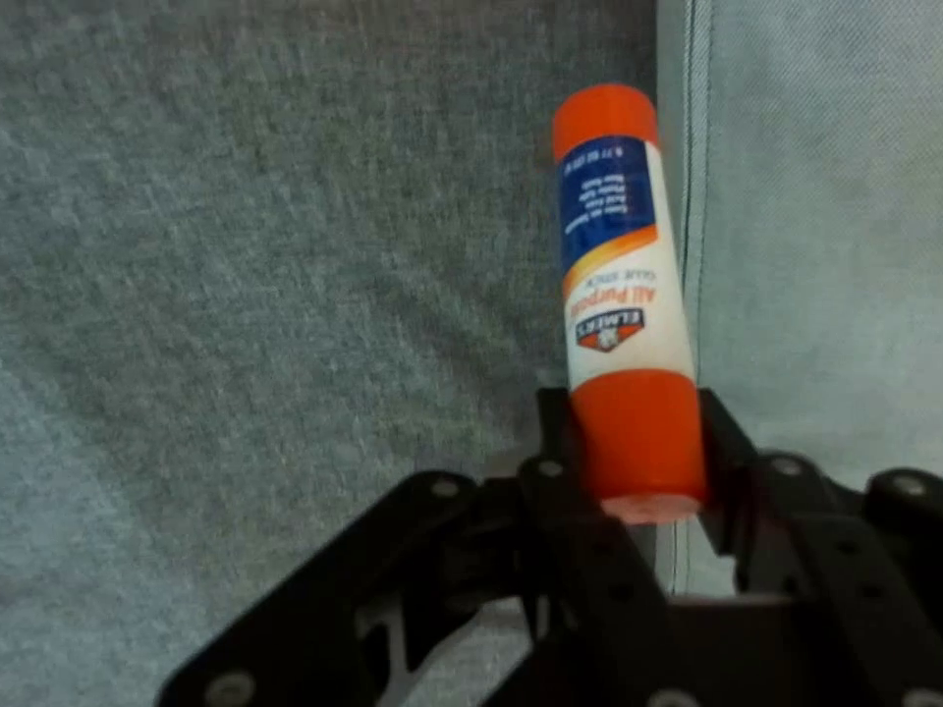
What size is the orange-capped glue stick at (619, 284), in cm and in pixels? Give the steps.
True size ≈ 10.6 cm
Endpoints: (595, 86), (650, 523)
Size in the image = √((650 − 595)² + (523 − 86)²) = 440 px
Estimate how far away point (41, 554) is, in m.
0.54
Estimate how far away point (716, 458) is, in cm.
14.2
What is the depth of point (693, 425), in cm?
14.9
